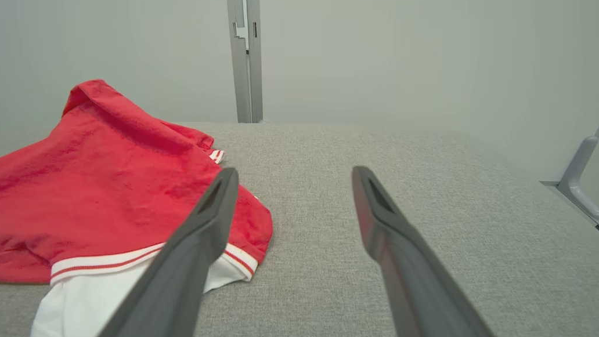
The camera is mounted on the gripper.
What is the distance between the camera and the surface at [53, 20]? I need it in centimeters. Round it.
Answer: around 55 cm
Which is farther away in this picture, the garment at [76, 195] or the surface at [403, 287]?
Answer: the garment at [76, 195]
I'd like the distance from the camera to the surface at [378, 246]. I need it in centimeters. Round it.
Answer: around 9 cm
